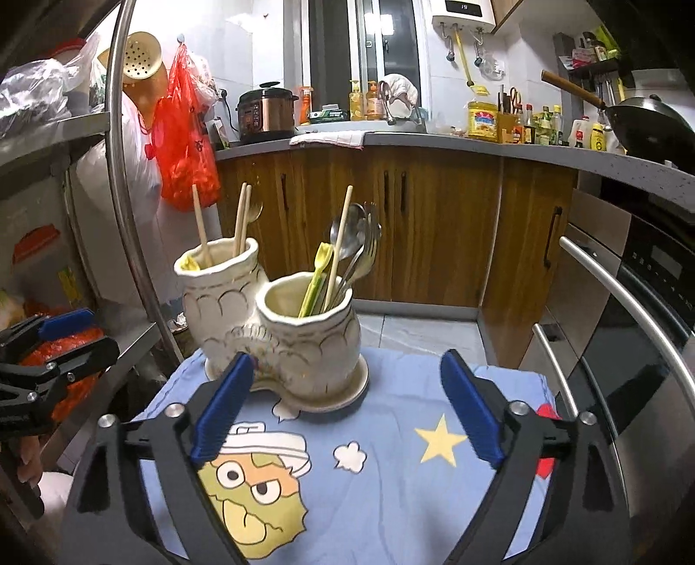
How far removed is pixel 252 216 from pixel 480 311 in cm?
111.5

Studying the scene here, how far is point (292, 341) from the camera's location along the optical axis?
7.91 inches

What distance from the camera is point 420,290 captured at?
44.53 inches

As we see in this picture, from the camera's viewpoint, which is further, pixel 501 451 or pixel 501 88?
pixel 501 88

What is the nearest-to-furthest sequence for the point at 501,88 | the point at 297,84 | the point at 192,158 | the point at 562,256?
the point at 562,256 < the point at 192,158 < the point at 501,88 < the point at 297,84

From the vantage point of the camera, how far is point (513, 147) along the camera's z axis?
0.621m

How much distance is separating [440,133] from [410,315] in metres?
0.923

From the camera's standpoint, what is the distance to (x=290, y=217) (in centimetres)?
108.3

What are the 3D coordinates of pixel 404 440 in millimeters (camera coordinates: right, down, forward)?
(56, 145, 216)

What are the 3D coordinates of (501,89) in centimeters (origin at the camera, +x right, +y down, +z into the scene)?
(78.1, -97.5, 88.9)

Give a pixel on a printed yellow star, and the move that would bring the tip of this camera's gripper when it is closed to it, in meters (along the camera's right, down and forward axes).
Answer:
(439, 440), offset (0.088, 0.110, 0.081)

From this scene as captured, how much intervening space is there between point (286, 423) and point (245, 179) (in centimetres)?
106.0

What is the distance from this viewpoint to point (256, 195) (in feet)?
3.485

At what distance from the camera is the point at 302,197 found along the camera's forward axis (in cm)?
103.0

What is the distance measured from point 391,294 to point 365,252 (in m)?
0.960

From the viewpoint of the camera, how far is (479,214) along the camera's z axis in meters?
0.909

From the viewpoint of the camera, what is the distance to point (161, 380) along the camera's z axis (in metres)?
0.630
